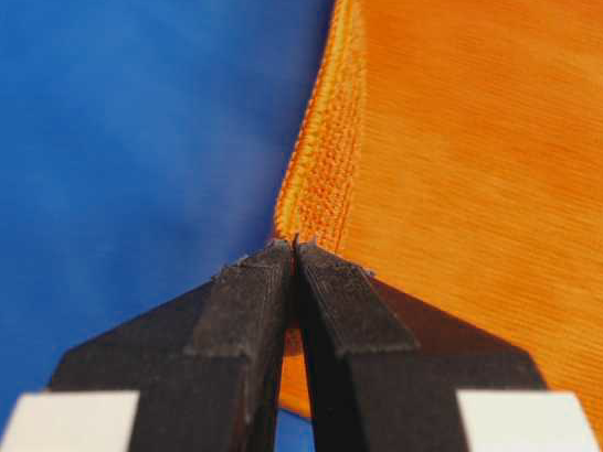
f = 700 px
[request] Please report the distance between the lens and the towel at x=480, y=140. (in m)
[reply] 0.224 m.
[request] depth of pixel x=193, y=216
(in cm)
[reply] 22.9 cm.
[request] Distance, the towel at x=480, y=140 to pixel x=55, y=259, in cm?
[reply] 13.9 cm.
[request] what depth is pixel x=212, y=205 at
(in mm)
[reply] 230 mm.
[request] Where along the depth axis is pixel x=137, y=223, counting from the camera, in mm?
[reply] 226 mm.
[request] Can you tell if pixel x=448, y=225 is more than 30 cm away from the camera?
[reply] No.
